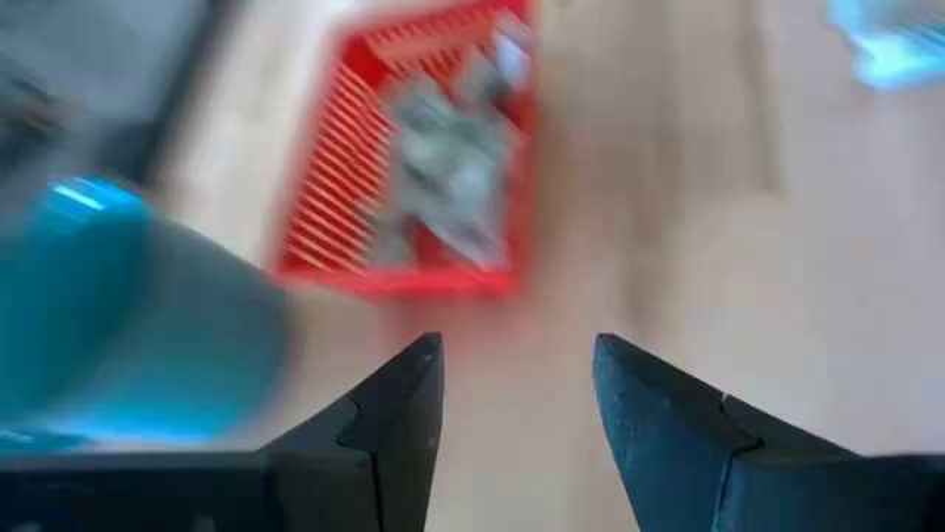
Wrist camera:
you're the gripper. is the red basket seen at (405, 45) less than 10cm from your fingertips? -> no
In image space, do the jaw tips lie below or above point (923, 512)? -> above
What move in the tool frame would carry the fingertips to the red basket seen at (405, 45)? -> left: 5.0cm, up: 8.2cm and forward: 19.0cm
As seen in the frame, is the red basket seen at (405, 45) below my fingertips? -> no
